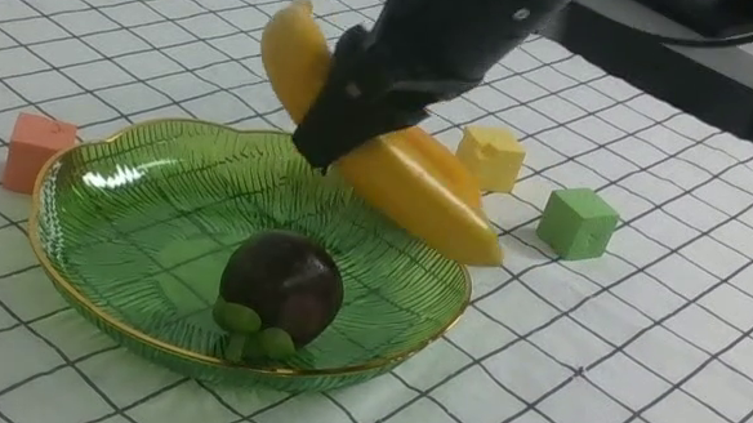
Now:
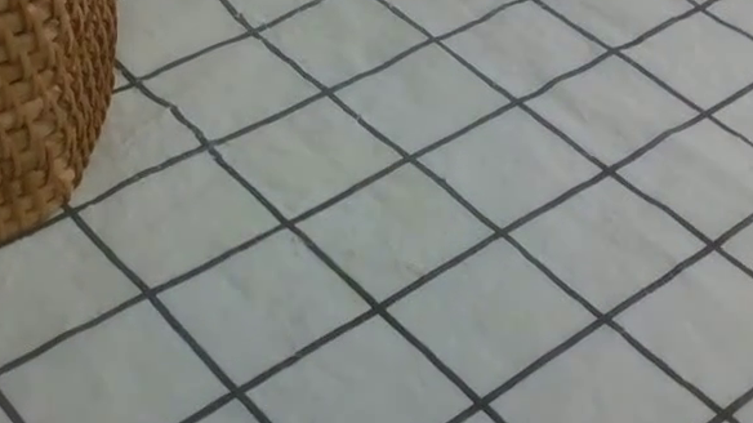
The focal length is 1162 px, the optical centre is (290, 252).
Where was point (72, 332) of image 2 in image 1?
out of view
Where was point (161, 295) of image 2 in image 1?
out of view
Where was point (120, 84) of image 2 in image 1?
out of view
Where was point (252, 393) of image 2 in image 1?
out of view
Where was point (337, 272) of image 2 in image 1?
out of view
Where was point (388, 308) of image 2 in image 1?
out of view
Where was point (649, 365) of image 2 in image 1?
out of view
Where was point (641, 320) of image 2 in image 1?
out of view
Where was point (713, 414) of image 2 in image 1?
out of view
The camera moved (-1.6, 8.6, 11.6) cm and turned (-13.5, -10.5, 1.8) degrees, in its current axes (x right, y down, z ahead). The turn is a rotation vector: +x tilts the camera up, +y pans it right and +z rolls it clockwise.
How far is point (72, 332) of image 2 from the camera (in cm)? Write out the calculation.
Match in image 1: out of view, so can't triangulate
Depth ≈ 31.3 cm
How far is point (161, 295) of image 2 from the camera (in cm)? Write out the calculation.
Match in image 1: out of view, so can't triangulate
Depth ≈ 32.4 cm
